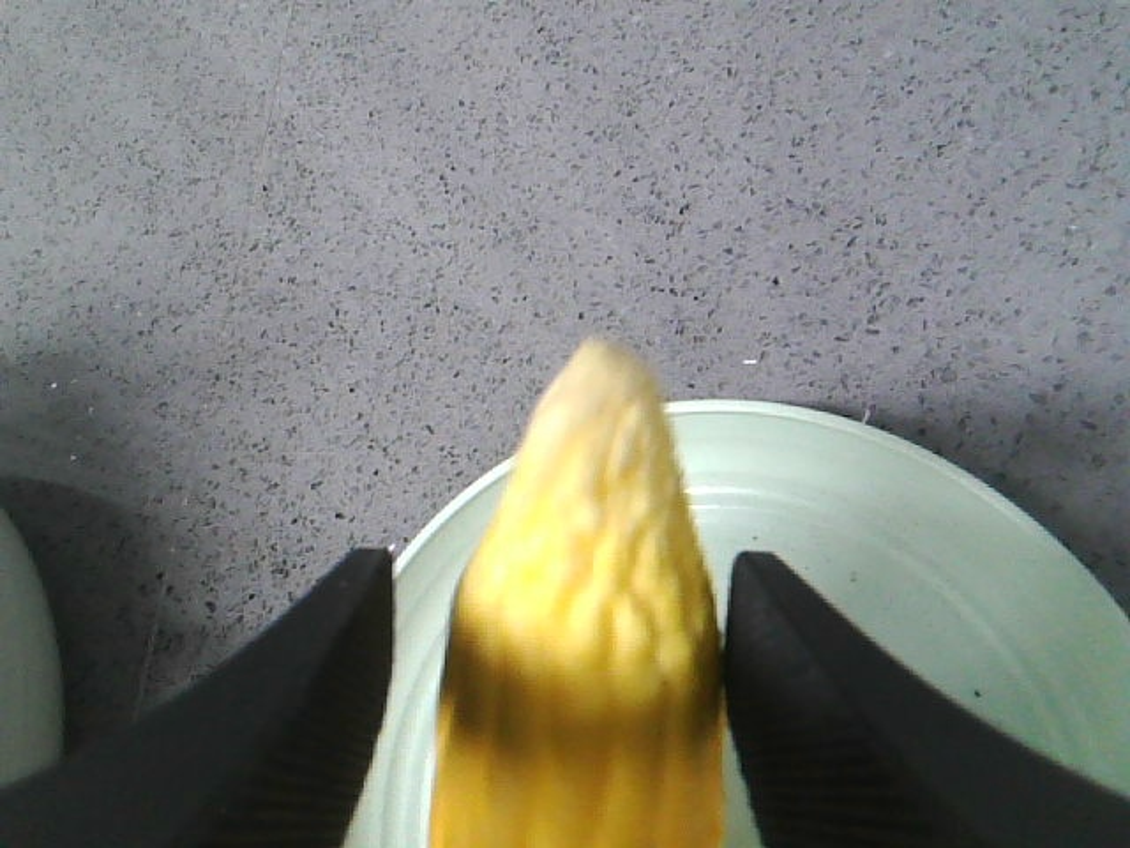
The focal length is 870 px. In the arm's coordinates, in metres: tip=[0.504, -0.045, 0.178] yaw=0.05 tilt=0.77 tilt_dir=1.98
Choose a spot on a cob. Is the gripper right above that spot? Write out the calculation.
Cob: pixel (578, 728)
Where the gripper would land: (563, 617)
Error right in the picture ≈ 0.006 m
Error up in the picture ≈ -0.013 m
Picture right, in the arm's axes = (cos(yaw), sin(yaw)) = (cos(0.05), sin(0.05)) = (0.999, 0.050)
Picture up, in the arm's axes = (-sin(yaw), cos(yaw)) = (-0.050, 0.999)
Move = error right × picture right + error up × picture up = 0.006 × (0.999, 0.050) + (-0.013) × (-0.050, 0.999) = (0.007, -0.013) m
Goal = tip + move = (0.504, -0.045) + (0.007, -0.013) = (0.511, -0.058) m
Length of the move = √(0.007² + (-0.013)²) = 0.015 m
Lined up (within 0.02 m)? 0.015 < 0.02, so yes
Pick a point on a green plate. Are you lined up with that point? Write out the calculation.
Green plate: pixel (950, 578)
Where the gripper would land: (563, 617)
Error right in the picture ≈ 0.061 m
Error up in the picture ≈ 0.019 m
Picture right, in the arm's axes = (cos(yaw), sin(yaw)) = (cos(0.05), sin(0.05)) = (0.999, 0.050)
Picture up, in the arm's axes = (-sin(yaw), cos(yaw)) = (-0.050, 0.999)
Move = error right × picture right + error up × picture up = 0.061 × (0.999, 0.050) + 0.019 × (-0.050, 0.999) = (0.060, 0.022) m
Goal = tip + move = (0.504, -0.045) + (0.060, 0.022) = (0.564, -0.023) m
Length of the move = √(0.060² + 0.022²) = 0.064 m
Lined up (within 0.02 m)? 0.064 ≥ 0.02, so no
